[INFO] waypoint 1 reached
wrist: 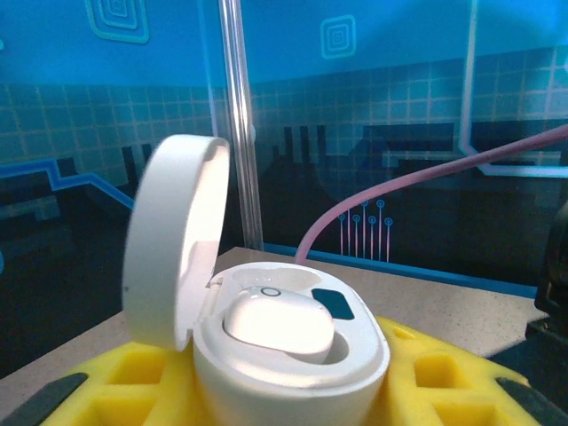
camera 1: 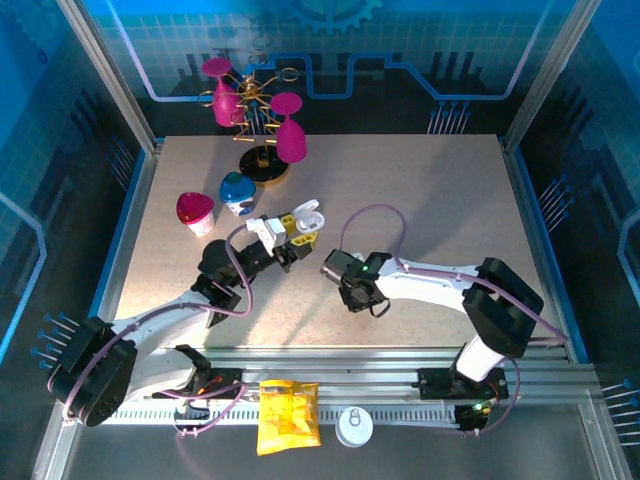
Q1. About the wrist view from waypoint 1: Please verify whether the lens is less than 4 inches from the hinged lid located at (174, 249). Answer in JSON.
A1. {"answer": true}

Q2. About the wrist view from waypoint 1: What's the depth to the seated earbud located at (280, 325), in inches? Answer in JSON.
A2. {"answer_in": 2.5}

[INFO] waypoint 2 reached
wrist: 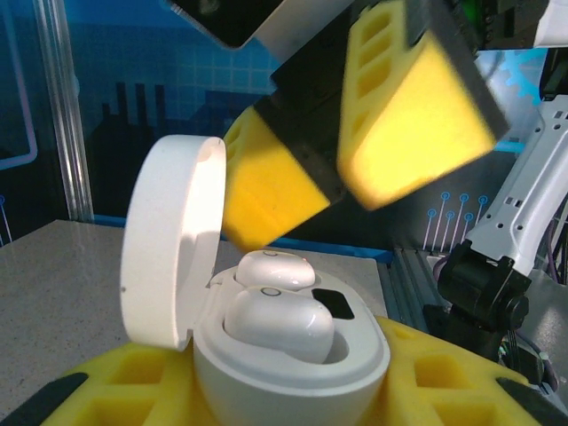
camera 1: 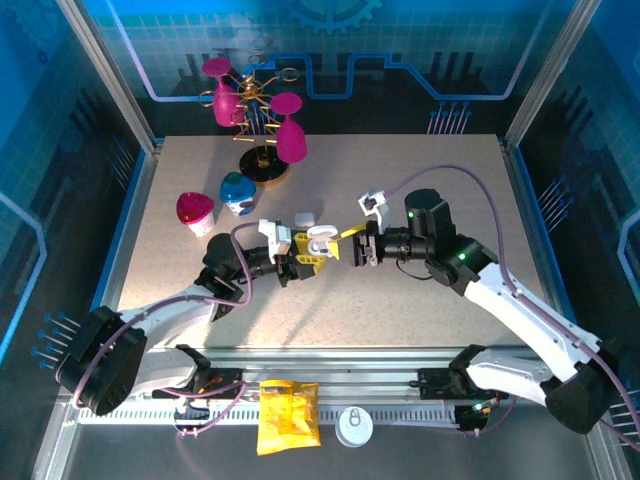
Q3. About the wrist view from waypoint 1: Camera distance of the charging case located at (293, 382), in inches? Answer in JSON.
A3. {"answer_in": 2.1}

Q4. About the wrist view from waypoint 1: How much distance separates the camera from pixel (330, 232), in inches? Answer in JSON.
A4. {"answer_in": 32.7}

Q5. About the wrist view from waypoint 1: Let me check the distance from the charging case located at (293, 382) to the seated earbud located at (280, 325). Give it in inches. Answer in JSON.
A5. {"answer_in": 0.4}

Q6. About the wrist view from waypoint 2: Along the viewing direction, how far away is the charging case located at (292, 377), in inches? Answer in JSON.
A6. {"answer_in": 2.1}

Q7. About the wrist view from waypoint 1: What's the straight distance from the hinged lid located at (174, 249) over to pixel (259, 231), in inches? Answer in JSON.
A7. {"answer_in": 34.8}

